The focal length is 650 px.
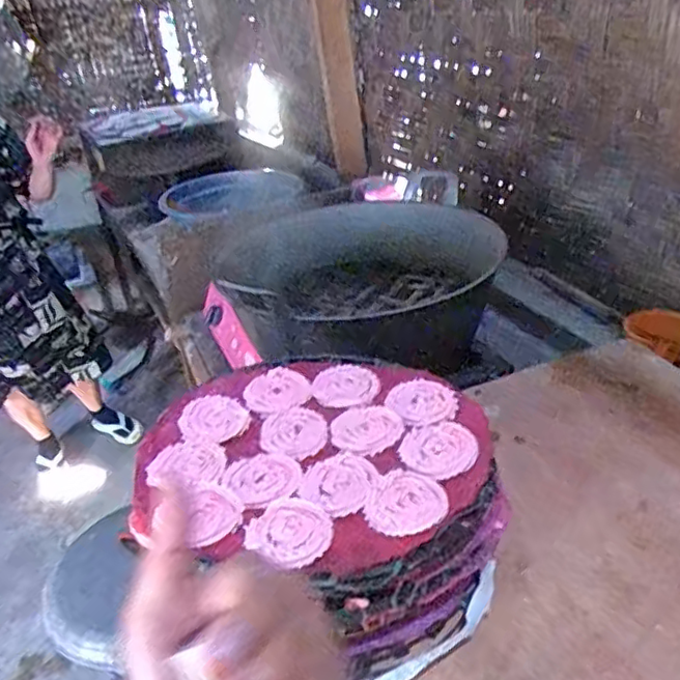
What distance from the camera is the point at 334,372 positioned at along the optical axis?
779 millimetres

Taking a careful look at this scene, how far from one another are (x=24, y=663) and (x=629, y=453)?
1.53m

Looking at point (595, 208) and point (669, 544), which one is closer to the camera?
point (669, 544)

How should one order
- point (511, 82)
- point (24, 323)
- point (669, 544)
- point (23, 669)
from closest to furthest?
point (669, 544), point (511, 82), point (23, 669), point (24, 323)

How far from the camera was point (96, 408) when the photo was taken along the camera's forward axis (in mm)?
2427

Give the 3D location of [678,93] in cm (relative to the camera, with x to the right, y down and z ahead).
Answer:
(49.9, -36.3, 96.5)

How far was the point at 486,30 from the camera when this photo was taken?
4.423 ft

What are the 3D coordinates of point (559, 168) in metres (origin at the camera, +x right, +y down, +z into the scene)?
(0.425, -0.332, 1.268)

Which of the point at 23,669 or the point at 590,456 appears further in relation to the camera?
the point at 23,669

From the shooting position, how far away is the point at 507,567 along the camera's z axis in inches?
24.74

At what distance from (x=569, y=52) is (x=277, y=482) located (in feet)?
3.16

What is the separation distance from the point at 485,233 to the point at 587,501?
2.010 feet

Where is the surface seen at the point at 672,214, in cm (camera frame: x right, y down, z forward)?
(52.9, -20.1, 104.3)

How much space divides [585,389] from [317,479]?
43.2cm

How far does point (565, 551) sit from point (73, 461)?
2.08 metres

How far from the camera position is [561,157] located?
125.8 centimetres

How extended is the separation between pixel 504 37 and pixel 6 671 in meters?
1.87

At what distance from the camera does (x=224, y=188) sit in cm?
187.0

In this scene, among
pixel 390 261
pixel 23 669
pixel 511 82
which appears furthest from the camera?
pixel 23 669

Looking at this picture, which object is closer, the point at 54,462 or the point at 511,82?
the point at 511,82

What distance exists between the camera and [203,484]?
0.60m

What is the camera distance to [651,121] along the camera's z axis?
1.02 meters

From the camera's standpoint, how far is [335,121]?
204.0 cm
